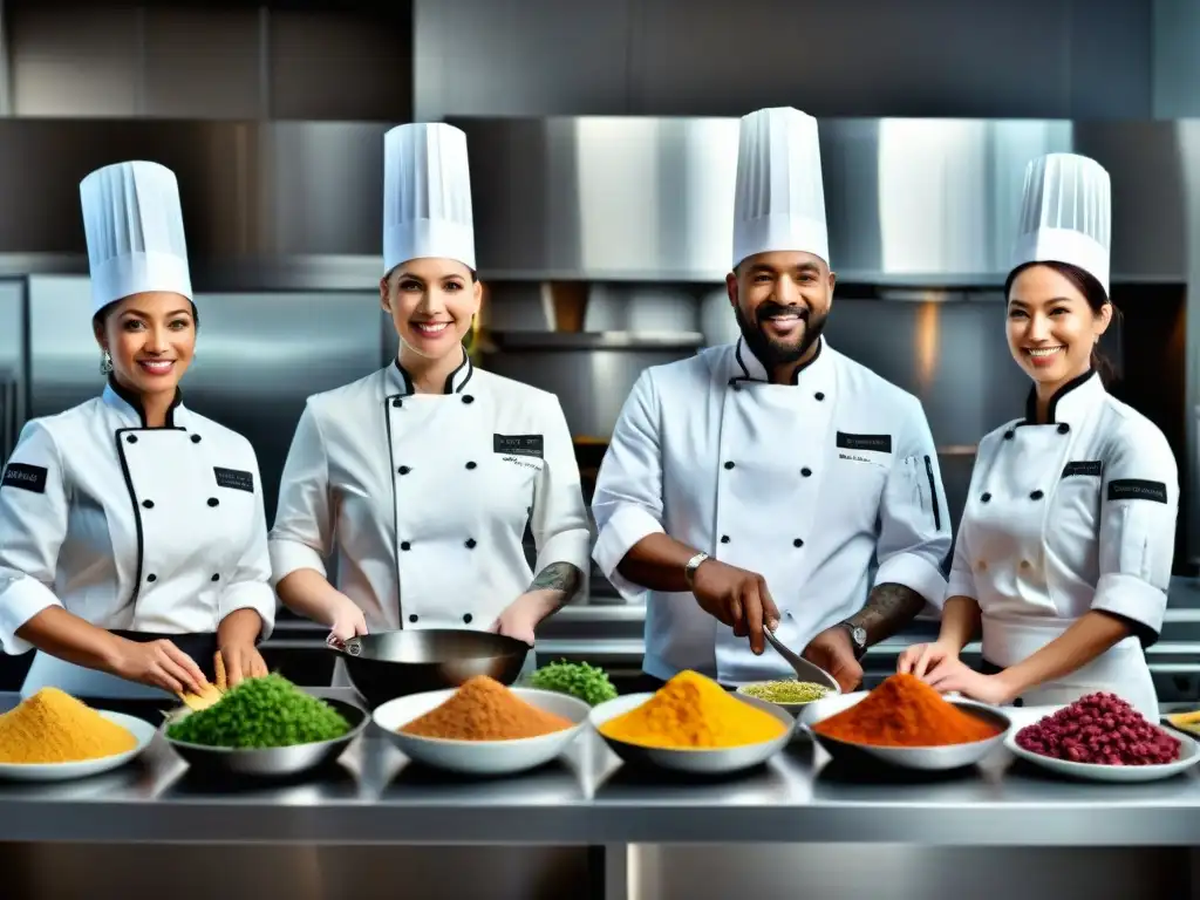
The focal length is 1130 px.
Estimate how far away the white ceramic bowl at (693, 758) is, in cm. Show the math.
Opposite edges: (590, 722), (796, 727)
Real span ≈ 25.0 cm
Apparent span = √((796 - 590)² + (727 - 722)²) = 206 px
Depth = focal length × real span / apparent span = 1130 × 25.0 / 206 = 137.1 cm
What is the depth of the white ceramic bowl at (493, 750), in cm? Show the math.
Opposite edges: (371, 720), (590, 711)
Real span ≈ 26.5 cm
Apparent span = √((590 - 371)² + (720 - 711)²) = 219 px
Depth = focal length × real span / apparent span = 1130 × 26.5 / 219 = 136.7 cm
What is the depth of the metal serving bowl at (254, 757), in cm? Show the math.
Opposite edges: (167, 743), (368, 719)
Real span ≈ 24.2 cm
Apparent span = √((368 - 167)² + (743 - 719)²) = 202 px
Depth = focal length × real span / apparent span = 1130 × 24.2 / 202 = 135.4 cm
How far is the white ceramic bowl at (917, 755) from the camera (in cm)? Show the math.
Opposite edges: (798, 720), (1007, 736)
Real span ≈ 25.5 cm
Apparent span = √((1007 - 798)² + (736 - 720)²) = 210 px
Depth = focal length × real span / apparent span = 1130 × 25.5 / 210 = 137.2 cm
